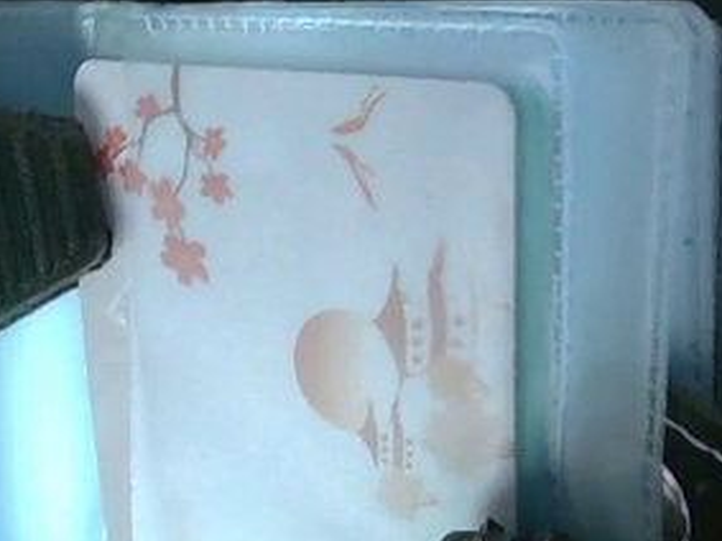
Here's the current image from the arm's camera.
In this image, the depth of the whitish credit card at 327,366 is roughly 0.10 meters.
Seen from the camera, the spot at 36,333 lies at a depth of 0.14 meters.
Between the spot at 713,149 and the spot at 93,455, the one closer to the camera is the spot at 713,149.
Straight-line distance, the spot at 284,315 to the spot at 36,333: 0.05 meters.
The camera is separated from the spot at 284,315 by 0.10 meters.
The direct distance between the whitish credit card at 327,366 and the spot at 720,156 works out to 0.04 meters.
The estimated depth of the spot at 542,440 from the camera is 0.09 meters.
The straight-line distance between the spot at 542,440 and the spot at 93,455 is 0.07 meters.
